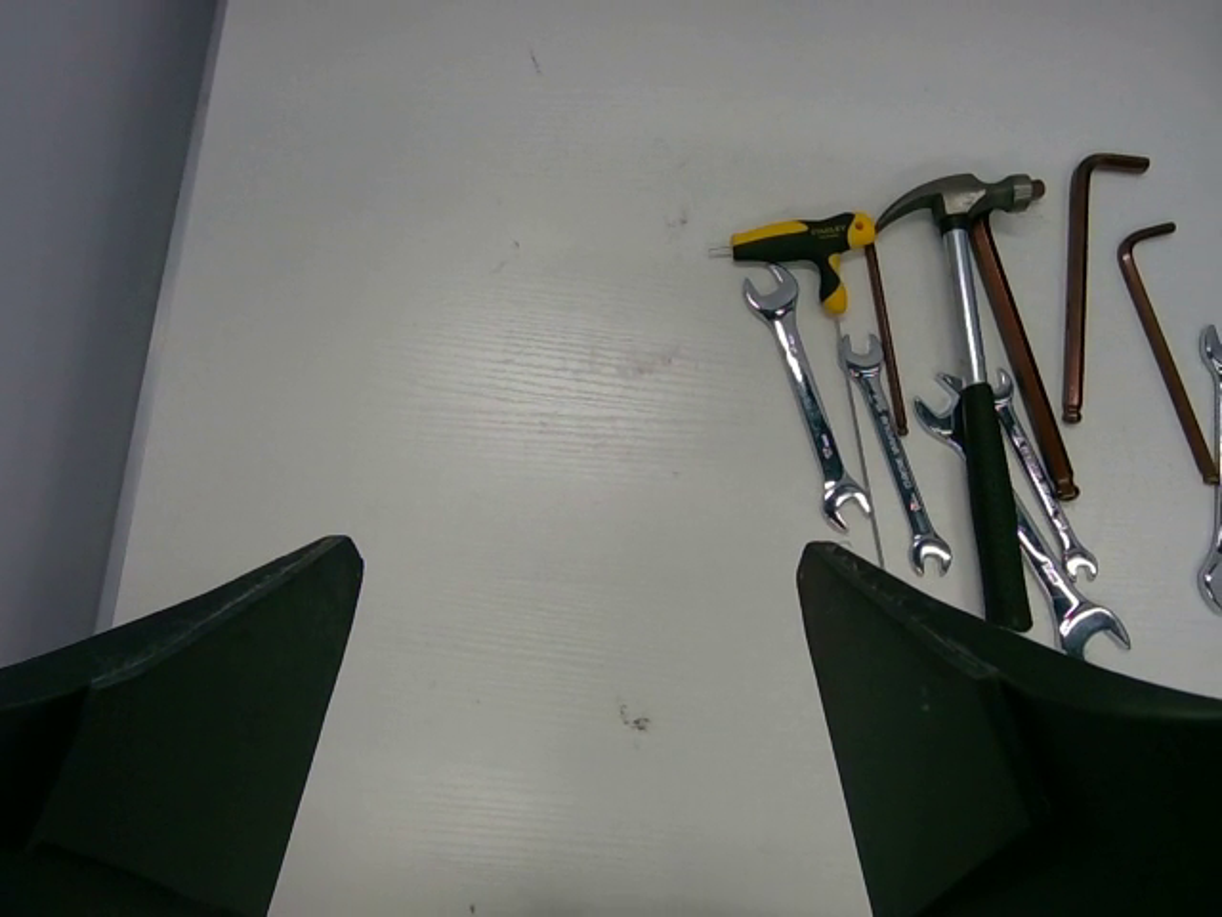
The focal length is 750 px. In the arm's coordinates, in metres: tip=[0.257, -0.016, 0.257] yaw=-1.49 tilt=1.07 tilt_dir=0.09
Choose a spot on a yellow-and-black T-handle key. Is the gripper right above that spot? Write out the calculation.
Yellow-and-black T-handle key: at (795, 239)
Going straight down, the gripper lands at: (596, 591)
Gap right in the image: about 0.107 m
Gap up in the image: about 0.188 m
Image right, in the arm's axes = (cos(yaw), sin(yaw)) = (cos(-1.49), sin(-1.49)) = (0.081, -0.997)
Image up, in the arm's axes = (-sin(yaw), cos(yaw)) = (0.997, 0.081)
Move = gap right * image right + gap up * image up = 0.107 * (0.081, -0.997) + 0.188 * (0.997, 0.081) = (0.196, -0.091) m
Target = tip + move = (0.257, -0.016) + (0.196, -0.091) = (0.453, -0.107) m
Length of the move = sqrt(0.196^2 + (-0.091)^2) = 0.216 m
Lined up (within 0.02 m)? 0.216 >= 0.02, so no
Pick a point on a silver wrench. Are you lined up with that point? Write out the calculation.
Silver wrench: at (774, 306)
Going straight down, the gripper lands at: (596, 591)
Gap right in the image: about 0.096 m
Gap up in the image: about 0.154 m
Image right, in the arm's axes = (cos(yaw), sin(yaw)) = (cos(-1.49), sin(-1.49)) = (0.081, -0.997)
Image up, in the arm's axes = (-sin(yaw), cos(yaw)) = (0.997, 0.081)
Move = gap right * image right + gap up * image up = 0.096 * (0.081, -0.997) + 0.154 * (0.997, 0.081) = (0.161, -0.083) m
Target = tip + move = (0.257, -0.016) + (0.161, -0.083) = (0.418, -0.099) m
Length of the move = sqrt(0.161^2 + (-0.083)^2) = 0.181 m
Lined up (within 0.02 m)? 0.181 >= 0.02, so no
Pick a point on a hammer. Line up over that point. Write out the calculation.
Hammer: at (957, 199)
Going straight down, the gripper lands at: (596, 591)
Gap right in the image: about 0.191 m
Gap up in the image: about 0.207 m
Image right, in the arm's axes = (cos(yaw), sin(yaw)) = (cos(-1.49), sin(-1.49)) = (0.081, -0.997)
Image up, in the arm's axes = (-sin(yaw), cos(yaw)) = (0.997, 0.081)
Move = gap right * image right + gap up * image up = 0.191 * (0.081, -0.997) + 0.207 * (0.997, 0.081) = (0.222, -0.174) m
Target = tip + move = (0.257, -0.016) + (0.222, -0.174) = (0.479, -0.190) m
Length of the move = sqrt(0.222^2 + (-0.174)^2) = 0.282 m
Lined up before moving (within 0.02 m)? 0.282 >= 0.02, so no
